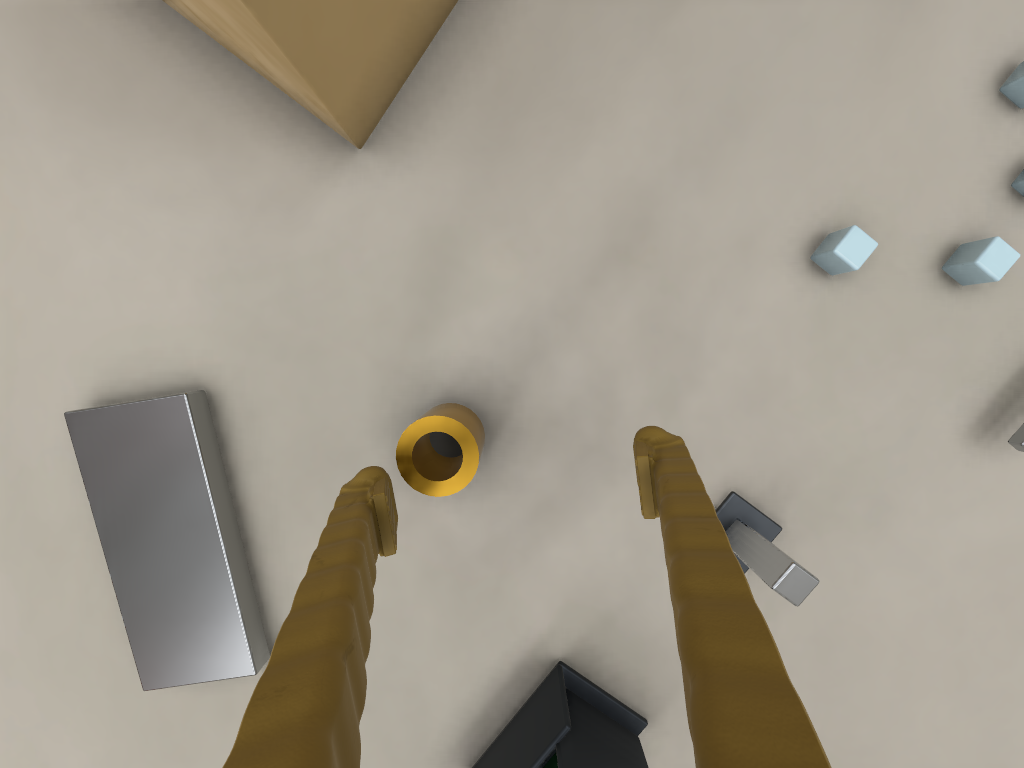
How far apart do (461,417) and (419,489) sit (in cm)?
5.2

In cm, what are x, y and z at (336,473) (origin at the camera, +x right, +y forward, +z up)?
(-13.4, 28.9, -6.8)

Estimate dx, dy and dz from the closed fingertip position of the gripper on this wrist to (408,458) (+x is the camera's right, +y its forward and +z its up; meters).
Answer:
(-0.066, 0.009, 0.010)

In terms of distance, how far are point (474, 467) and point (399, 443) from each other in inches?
1.92

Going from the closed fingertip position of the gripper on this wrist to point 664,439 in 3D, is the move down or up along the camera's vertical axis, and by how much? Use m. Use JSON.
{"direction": "up", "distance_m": 0.027}

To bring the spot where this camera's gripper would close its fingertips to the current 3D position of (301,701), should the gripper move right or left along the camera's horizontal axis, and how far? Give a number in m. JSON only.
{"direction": "left", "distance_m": 0.044}

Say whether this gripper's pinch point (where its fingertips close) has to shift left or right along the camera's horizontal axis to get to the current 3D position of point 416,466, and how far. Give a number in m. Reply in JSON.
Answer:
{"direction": "left", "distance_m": 0.062}

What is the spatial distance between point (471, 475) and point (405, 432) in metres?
0.049

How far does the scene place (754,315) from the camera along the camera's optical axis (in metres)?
0.275

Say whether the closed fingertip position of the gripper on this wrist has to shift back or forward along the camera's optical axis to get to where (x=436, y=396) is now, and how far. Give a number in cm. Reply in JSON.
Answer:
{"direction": "forward", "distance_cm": 5.5}

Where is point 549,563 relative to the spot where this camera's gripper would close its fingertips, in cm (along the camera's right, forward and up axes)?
(2.8, 6.9, -8.4)

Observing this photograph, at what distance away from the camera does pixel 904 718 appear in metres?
0.309

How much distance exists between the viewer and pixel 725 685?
66 millimetres

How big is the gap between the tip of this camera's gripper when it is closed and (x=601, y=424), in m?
0.091

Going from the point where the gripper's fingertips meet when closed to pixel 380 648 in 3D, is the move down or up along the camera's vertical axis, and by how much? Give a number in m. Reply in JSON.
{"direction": "down", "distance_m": 0.156}

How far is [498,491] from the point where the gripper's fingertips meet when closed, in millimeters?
69

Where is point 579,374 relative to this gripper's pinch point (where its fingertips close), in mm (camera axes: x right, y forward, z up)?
(49, 53, 63)

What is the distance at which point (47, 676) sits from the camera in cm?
30.8

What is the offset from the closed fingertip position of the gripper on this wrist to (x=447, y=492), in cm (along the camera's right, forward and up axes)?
(-4.2, 1.1, -1.2)

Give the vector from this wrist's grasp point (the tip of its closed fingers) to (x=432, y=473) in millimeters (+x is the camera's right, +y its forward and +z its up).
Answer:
(-54, 22, -2)
